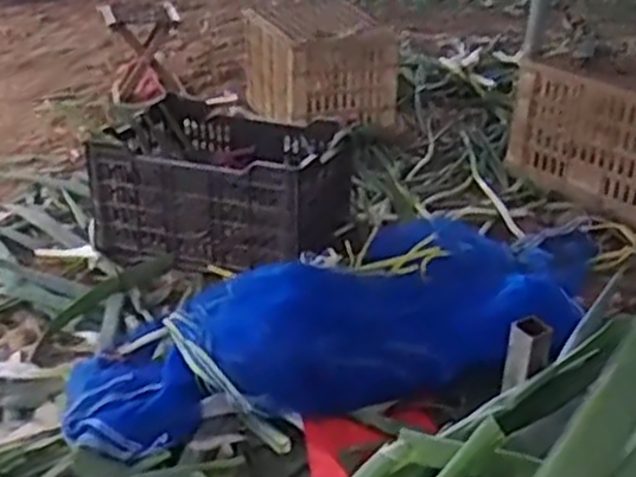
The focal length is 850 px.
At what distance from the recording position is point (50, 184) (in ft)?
6.66

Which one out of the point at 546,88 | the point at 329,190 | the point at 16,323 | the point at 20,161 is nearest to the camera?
the point at 16,323

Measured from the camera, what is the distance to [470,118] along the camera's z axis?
234.8 cm

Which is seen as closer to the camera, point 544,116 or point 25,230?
point 25,230

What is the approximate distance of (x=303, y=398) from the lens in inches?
49.40

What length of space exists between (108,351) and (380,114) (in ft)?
4.01

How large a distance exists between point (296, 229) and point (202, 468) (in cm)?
59.0

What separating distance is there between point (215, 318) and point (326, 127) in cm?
65.3

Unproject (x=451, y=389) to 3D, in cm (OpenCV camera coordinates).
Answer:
(22.1, 25.1, 139.4)

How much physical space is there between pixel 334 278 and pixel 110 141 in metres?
0.56

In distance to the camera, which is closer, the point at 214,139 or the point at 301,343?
the point at 301,343

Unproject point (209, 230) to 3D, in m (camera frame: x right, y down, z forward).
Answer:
(-0.211, -0.015, 1.661)

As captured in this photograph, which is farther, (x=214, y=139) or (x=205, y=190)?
(x=214, y=139)

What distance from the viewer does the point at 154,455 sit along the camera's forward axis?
1.16 m

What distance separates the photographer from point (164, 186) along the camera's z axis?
5.459ft

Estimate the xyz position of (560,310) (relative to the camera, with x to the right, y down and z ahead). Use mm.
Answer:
(421, 125, 1450)

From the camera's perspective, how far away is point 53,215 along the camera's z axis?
6.153ft

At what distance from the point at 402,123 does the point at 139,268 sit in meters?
1.15

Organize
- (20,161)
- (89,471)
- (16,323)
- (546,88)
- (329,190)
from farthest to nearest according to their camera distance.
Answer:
(20,161) → (546,88) → (329,190) → (16,323) → (89,471)

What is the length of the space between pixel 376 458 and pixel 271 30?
1986 mm

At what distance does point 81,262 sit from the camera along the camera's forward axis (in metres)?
1.71

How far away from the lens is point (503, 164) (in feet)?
7.25

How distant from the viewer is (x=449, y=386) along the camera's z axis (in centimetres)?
140.2
